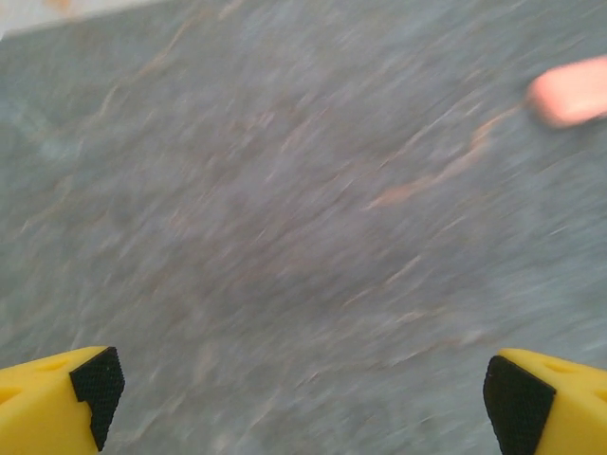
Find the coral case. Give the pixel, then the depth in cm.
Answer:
[569,90], 25.1 cm

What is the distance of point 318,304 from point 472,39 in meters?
0.26

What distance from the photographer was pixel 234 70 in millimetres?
342

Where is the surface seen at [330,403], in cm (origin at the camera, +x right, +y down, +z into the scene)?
(1.7, 9.6, 20.4)

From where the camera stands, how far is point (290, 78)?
326mm

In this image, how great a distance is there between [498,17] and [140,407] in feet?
1.34

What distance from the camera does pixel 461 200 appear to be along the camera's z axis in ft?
0.81

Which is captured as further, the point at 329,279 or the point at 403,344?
the point at 329,279

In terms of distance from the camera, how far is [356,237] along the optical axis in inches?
9.73

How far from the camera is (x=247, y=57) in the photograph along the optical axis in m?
0.35

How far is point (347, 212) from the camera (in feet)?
0.84

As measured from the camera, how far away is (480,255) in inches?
9.01

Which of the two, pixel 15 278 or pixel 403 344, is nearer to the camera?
pixel 403 344

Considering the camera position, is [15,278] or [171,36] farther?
[171,36]

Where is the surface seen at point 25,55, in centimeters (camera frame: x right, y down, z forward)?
(-30.2, -19.1, 40.8)

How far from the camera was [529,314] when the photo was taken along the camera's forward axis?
0.686 feet

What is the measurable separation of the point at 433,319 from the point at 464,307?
19 mm
